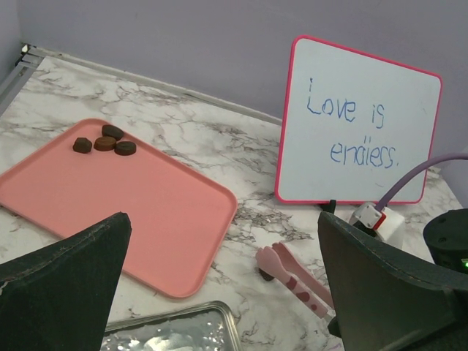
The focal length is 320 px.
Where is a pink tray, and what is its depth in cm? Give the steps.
Position in the image: (66, 188)
Endpoints: (35, 153), (215, 252)
Size in the image = √((215 - 35)² + (252 - 153)²) = 205 px
Physical size ≈ 30.9 cm
Distance = focal length × physical size / size in the image = 320 × 30.9 / 205 = 48.2 cm
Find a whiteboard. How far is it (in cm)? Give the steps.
Position in the image: (361, 99)
Endpoints: (349, 202), (368, 54)
Size in the image = √((368 - 349)² + (202 - 54)²) = 149 px
Physical size ≈ 29.6 cm
Distance = focal length × physical size / size in the image = 320 × 29.6 / 149 = 63.6 cm
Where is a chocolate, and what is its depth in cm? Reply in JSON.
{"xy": [83, 145], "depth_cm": 50.0}
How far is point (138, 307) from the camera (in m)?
0.391
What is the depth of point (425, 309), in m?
0.066
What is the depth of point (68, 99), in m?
0.575
